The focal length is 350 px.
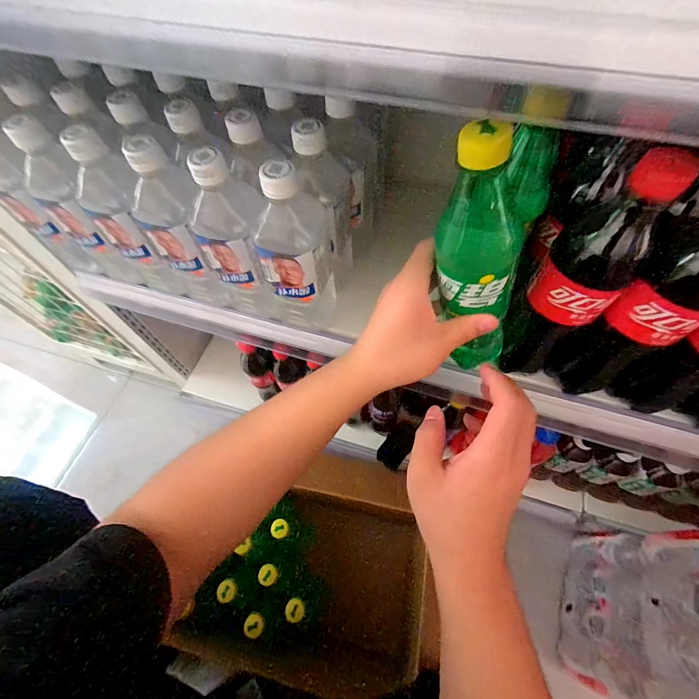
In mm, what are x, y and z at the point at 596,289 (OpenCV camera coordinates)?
(185, -45, 261)

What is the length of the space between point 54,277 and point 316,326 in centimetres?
46.1

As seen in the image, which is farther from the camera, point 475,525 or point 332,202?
point 332,202

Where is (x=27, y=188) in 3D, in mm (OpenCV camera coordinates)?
(-324, -161, 350)

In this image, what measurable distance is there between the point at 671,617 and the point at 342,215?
26.63 inches

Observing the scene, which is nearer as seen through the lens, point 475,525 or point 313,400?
point 475,525

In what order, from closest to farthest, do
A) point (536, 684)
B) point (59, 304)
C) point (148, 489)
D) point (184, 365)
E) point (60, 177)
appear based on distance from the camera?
point (536, 684) → point (148, 489) → point (60, 177) → point (59, 304) → point (184, 365)

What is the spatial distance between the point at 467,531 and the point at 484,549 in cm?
1.6

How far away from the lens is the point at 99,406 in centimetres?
108.7

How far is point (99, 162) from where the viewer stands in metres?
0.319

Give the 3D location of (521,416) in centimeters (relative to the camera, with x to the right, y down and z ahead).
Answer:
(12.8, 5.0, 25.9)

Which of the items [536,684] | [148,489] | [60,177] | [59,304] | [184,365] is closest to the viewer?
[536,684]

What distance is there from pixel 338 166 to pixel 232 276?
0.156 metres

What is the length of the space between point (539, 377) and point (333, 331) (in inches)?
9.61

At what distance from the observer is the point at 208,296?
17.10 inches

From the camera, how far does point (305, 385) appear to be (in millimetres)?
300

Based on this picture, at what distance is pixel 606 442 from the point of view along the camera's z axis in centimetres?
55.2

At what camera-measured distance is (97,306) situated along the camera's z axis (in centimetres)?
62.4

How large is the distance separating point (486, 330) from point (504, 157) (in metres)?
0.131

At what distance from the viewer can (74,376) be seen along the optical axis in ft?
3.519

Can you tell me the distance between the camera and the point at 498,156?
20.1cm

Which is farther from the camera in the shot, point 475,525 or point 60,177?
point 60,177

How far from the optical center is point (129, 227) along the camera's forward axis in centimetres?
35.4
